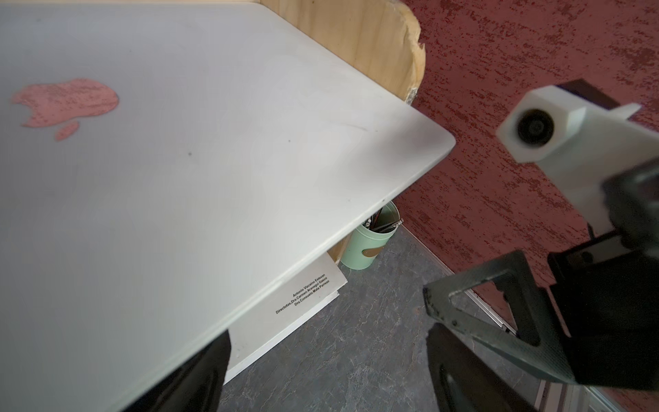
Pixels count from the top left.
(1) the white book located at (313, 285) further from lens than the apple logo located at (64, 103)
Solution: yes
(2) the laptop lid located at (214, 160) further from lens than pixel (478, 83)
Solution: no
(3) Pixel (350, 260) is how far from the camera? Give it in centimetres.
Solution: approximately 54.6 cm
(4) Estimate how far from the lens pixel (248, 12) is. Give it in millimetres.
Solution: approximately 230 mm
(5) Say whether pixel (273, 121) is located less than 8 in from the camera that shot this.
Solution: yes
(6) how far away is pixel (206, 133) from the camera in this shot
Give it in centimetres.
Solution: approximately 12.8 cm
